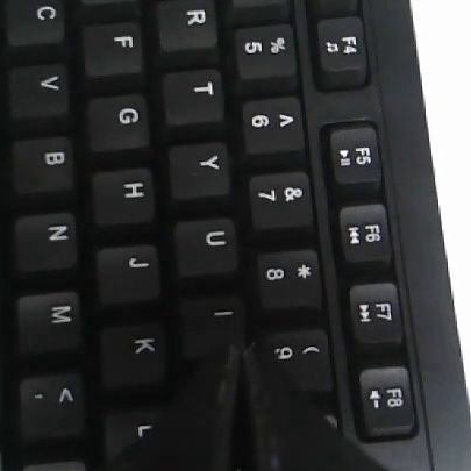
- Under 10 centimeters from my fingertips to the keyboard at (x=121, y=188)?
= Yep.
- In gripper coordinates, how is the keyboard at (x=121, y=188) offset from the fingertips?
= Left: 2.7 centimeters; up: 4.1 centimeters; forward: 3.2 centimeters.
